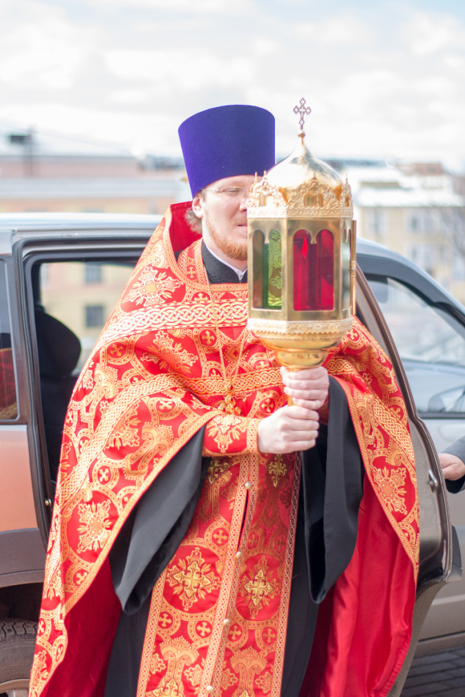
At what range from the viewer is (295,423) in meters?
1.77

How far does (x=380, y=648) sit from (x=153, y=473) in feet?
3.24

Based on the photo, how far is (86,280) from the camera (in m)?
38.0

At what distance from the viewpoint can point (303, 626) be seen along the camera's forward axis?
228 centimetres

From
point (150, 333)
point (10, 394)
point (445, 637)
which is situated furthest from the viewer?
point (445, 637)

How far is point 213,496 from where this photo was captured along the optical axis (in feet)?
6.83

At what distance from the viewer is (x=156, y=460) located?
6.48 feet

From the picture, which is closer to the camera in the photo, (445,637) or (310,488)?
(310,488)

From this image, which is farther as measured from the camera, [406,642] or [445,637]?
[445,637]

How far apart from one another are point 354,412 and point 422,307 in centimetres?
153

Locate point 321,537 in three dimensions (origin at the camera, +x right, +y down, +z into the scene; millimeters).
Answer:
(254, 538, 2121)

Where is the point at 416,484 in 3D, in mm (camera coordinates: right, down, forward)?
(576, 425, 2322)

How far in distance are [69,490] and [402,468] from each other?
3.18ft

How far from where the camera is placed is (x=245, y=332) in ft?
6.81

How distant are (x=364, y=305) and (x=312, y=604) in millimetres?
1068

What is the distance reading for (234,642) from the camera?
215 centimetres

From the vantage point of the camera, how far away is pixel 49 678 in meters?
2.12

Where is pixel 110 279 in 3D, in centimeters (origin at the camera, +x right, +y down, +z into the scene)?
(-655, -370, 3981)

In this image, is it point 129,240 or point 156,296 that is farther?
point 129,240

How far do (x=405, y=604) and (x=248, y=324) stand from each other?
112 centimetres

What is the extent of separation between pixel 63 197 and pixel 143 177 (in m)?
4.15

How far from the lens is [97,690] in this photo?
233 centimetres

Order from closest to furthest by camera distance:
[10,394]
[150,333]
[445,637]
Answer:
[150,333] → [10,394] → [445,637]
